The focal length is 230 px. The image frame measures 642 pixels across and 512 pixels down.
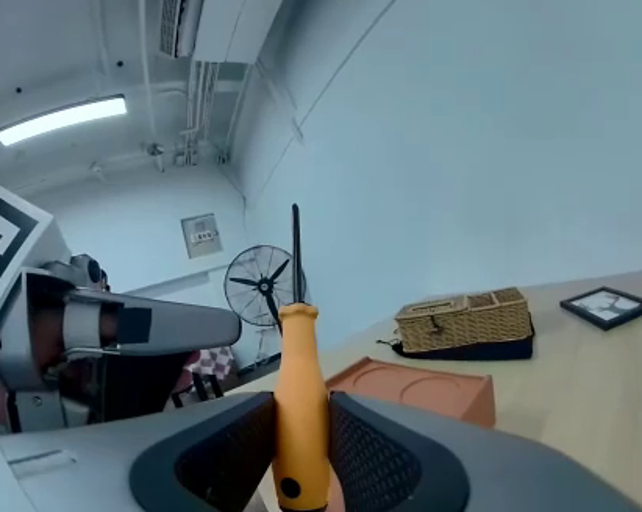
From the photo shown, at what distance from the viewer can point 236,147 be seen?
287.5 cm

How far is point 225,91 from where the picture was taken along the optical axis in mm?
2118

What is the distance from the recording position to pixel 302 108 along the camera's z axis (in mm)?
1596

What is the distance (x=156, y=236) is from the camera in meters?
2.56

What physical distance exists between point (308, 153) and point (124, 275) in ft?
8.25

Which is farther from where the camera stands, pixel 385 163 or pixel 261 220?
pixel 261 220

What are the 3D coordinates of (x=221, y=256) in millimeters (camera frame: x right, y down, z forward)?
(-1307, -4, 2929)

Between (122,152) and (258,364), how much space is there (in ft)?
10.43

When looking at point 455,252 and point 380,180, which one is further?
point 380,180

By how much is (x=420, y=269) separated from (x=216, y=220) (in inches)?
106.55

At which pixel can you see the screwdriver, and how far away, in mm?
(302, 403), 94 mm

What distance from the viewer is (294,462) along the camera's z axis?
0.08m

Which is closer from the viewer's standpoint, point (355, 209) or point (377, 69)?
point (377, 69)

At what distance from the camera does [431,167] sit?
3.079 ft

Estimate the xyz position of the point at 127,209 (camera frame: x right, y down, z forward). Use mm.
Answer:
(-2401, -631, 2412)

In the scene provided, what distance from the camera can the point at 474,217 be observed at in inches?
33.00

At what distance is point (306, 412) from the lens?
9.3cm

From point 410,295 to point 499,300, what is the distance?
718 mm
